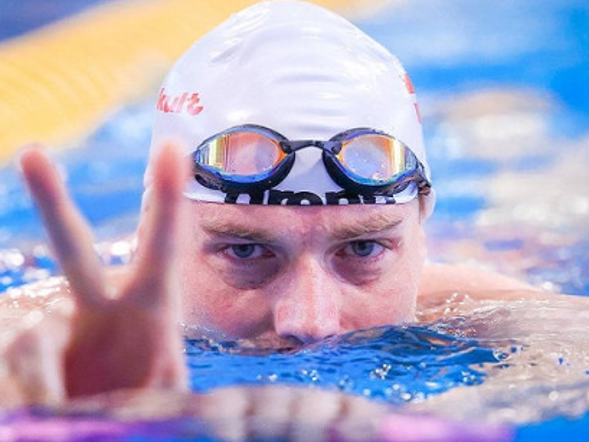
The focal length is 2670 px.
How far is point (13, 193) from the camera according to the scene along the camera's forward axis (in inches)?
392

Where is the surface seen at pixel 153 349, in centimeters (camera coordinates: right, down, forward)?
(-19, 17, 354)

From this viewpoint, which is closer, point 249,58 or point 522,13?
point 249,58

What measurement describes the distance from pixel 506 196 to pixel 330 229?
482cm

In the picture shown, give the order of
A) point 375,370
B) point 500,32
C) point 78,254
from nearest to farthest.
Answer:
point 78,254 → point 375,370 → point 500,32

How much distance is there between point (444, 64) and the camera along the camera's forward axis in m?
14.6

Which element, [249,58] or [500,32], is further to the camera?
[500,32]

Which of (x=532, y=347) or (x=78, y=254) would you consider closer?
(x=78, y=254)

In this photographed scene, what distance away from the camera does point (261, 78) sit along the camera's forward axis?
5423mm

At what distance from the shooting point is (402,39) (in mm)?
15745

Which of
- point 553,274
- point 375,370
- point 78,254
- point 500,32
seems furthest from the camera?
point 500,32

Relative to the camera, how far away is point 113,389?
3581mm

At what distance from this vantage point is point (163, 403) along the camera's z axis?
3.74 m

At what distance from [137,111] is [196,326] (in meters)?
7.35

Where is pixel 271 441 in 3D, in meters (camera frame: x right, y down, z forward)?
(-0.03, 0.33, 3.96)

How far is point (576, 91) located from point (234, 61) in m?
7.92

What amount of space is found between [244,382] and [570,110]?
8122 mm

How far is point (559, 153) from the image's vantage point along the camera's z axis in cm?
1110

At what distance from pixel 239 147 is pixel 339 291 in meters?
0.39

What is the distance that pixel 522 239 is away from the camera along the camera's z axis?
340 inches

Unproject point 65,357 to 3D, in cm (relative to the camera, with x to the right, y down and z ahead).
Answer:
(-30, 18, 352)

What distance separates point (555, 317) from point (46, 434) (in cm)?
221

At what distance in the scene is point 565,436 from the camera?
4.58 metres
